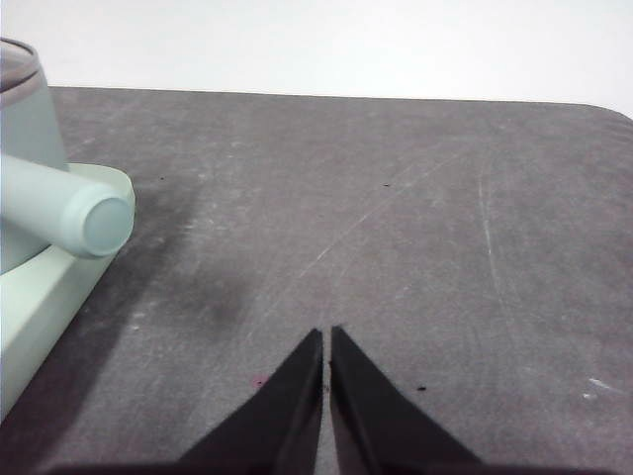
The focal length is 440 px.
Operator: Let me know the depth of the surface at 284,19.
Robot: The camera is 62.5 cm from the surface at 284,19.
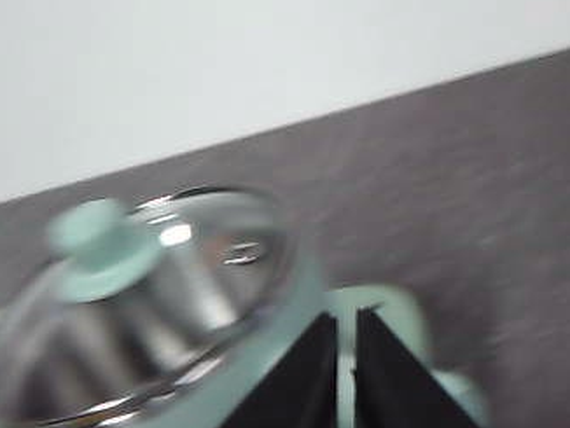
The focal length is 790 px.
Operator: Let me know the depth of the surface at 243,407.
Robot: The camera is 9.5 cm from the surface at 243,407.
